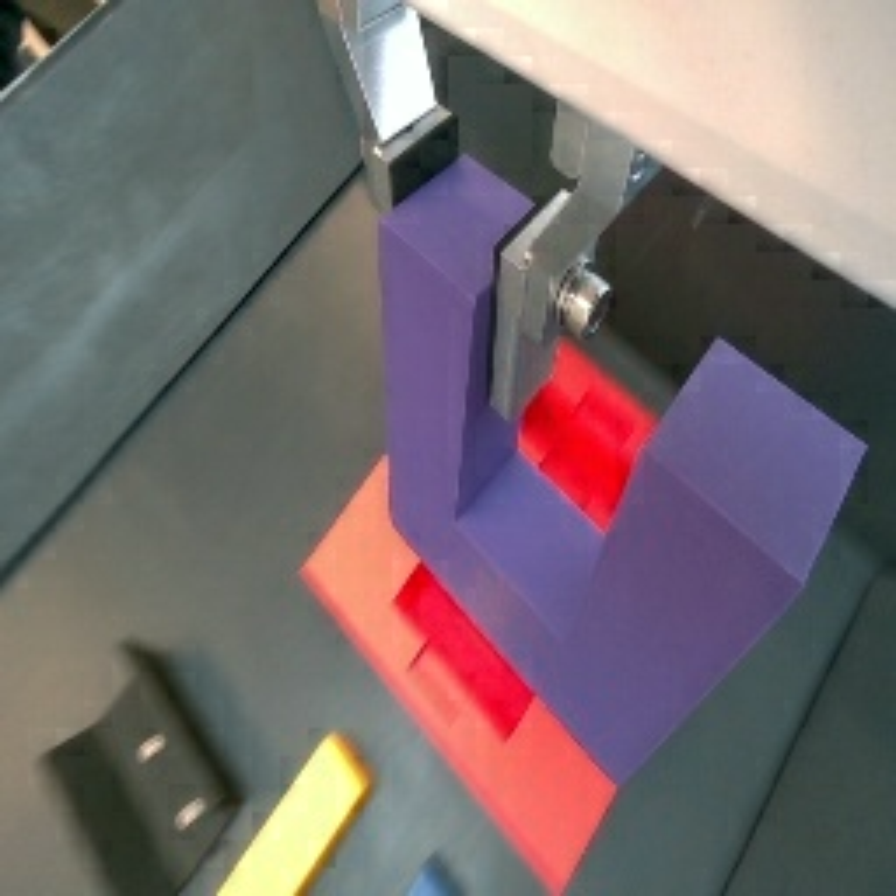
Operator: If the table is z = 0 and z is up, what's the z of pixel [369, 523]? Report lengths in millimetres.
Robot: 53 mm
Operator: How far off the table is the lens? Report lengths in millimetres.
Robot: 431 mm
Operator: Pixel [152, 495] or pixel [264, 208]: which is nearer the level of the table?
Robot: pixel [152, 495]
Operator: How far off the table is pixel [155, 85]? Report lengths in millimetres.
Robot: 108 mm
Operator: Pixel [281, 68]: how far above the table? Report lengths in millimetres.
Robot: 71 mm
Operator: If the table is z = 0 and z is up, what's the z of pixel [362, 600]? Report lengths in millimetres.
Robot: 53 mm
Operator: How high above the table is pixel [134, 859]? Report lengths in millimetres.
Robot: 19 mm
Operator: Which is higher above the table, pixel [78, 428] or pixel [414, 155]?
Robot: pixel [414, 155]
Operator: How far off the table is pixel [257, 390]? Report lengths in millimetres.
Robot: 0 mm
